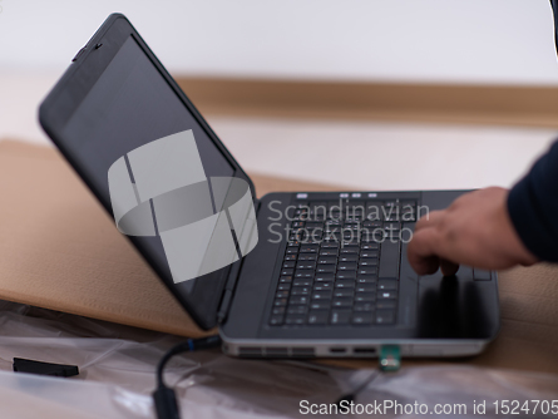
the small black plastic piece actual length (cm): 6.1
distance from camera to the laptop keyboard (cm): 82.3
